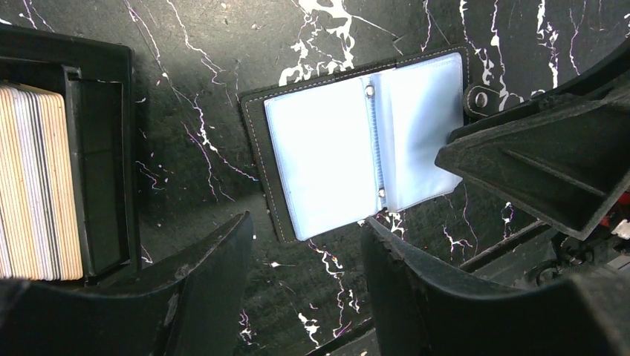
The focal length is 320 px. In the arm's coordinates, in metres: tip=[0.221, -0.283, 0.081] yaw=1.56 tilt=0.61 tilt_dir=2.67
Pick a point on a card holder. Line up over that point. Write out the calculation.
Card holder: pixel (327, 156)
Where the gripper would land: (277, 179)
Gap right in the picture ~ 0.032 m
Gap up in the picture ~ 0.013 m
Picture right, in the arm's axes = (cos(yaw), sin(yaw)) = (cos(1.56), sin(1.56)) = (0.011, 1.000)
Picture up, in the arm's axes = (-sin(yaw), cos(yaw)) = (-1.000, 0.011)
Move = gap right * picture right + gap up * picture up = 0.032 * (0.011, 1.000) + 0.013 * (-1.000, 0.011) = (-0.013, 0.032) m
Goal = tip + move = (0.221, -0.283) + (-0.013, 0.032) = (0.208, -0.251) m
Distance to move = sqrt((-0.013)**2 + 0.032**2) = 0.035 m
Lined up before moving (within 0.02 m)? 0.035 >= 0.02, so no
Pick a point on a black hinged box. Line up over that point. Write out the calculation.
Black hinged box: pixel (100, 163)
Where the gripper would land: (277, 179)
Gap right in the picture ~ -0.085 m
Gap up in the picture ~ 0.026 m
Picture right, in the arm's axes = (cos(yaw), sin(yaw)) = (cos(1.56), sin(1.56)) = (0.011, 1.000)
Picture up, in the arm's axes = (-sin(yaw), cos(yaw)) = (-1.000, 0.011)
Move = gap right * picture right + gap up * picture up = -0.085 * (0.011, 1.000) + 0.026 * (-1.000, 0.011) = (-0.027, -0.085) m
Goal = tip + move = (0.221, -0.283) + (-0.027, -0.085) = (0.194, -0.368) m
Distance to move = sqrt((-0.027)**2 + (-0.085)**2) = 0.089 m
Lined up before moving (within 0.02 m)? 0.089 >= 0.02, so no
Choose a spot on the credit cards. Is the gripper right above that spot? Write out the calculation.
Credit cards: pixel (33, 185)
Where the gripper would land: (277, 179)
Gap right in the picture ~ -0.110 m
Gap up in the picture ~ 0.020 m
Picture right, in the arm's axes = (cos(yaw), sin(yaw)) = (cos(1.56), sin(1.56)) = (0.011, 1.000)
Picture up, in the arm's axes = (-sin(yaw), cos(yaw)) = (-1.000, 0.011)
Move = gap right * picture right + gap up * picture up = -0.110 * (0.011, 1.000) + 0.020 * (-1.000, 0.011) = (-0.021, -0.110) m
Goal = tip + move = (0.221, -0.283) + (-0.021, -0.110) = (0.200, -0.393) m
Distance to move = sqrt((-0.021)**2 + (-0.110)**2) = 0.112 m
Lined up (within 0.02 m)? 0.112 >= 0.02, so no
